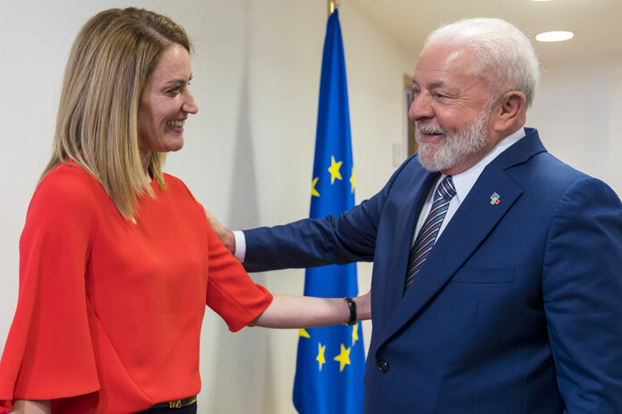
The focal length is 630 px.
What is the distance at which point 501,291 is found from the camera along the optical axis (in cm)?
132

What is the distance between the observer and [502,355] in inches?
52.7

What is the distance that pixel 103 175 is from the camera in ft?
4.06

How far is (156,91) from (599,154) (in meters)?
5.74

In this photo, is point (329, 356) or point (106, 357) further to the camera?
point (329, 356)

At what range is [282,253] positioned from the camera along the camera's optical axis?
1.94 m

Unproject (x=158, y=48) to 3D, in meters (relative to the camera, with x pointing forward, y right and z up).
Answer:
(1.34, -0.33, 0.34)

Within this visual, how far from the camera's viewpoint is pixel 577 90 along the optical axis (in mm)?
6261

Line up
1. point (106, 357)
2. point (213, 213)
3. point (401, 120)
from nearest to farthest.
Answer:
point (106, 357), point (213, 213), point (401, 120)

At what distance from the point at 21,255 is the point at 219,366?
1.56 metres

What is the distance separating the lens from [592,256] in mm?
1262

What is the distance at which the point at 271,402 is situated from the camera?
119 inches

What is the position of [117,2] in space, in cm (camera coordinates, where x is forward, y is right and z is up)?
(200, -62, 65)

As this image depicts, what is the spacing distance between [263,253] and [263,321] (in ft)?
0.78

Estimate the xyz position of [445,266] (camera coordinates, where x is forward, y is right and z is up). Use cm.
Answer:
(138, 29, -13)

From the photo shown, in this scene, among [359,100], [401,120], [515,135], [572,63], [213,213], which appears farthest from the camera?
[572,63]

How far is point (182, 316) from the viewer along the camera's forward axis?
4.49 ft

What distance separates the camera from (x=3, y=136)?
1568mm

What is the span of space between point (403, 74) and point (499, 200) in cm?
411

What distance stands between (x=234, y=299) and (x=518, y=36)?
3.16 feet

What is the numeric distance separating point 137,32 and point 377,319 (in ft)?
2.84

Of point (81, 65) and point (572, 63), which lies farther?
point (572, 63)

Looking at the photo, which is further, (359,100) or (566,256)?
(359,100)
